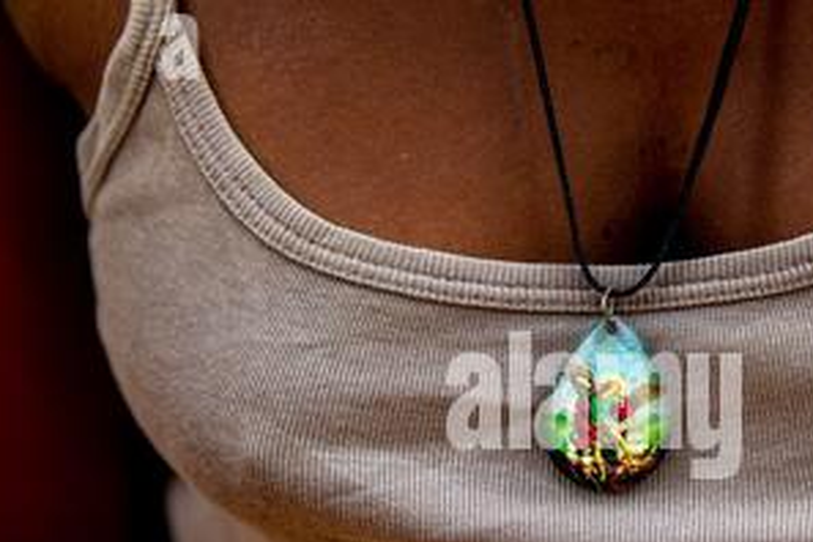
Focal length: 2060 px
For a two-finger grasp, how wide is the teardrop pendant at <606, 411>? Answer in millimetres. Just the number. 31
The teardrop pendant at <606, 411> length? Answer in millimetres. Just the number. 44
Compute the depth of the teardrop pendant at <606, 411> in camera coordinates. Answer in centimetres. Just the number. 51.5
